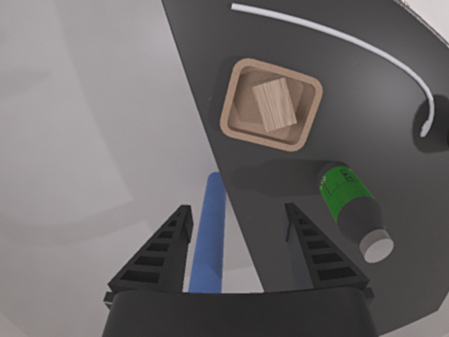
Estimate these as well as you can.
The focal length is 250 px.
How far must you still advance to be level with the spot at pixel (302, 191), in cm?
14.9

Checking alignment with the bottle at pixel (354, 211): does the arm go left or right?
right

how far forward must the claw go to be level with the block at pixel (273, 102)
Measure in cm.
12.3

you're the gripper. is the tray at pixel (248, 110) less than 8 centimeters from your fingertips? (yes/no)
No

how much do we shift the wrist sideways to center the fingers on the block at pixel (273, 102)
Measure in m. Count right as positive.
0.036

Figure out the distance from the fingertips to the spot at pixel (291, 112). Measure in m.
0.136

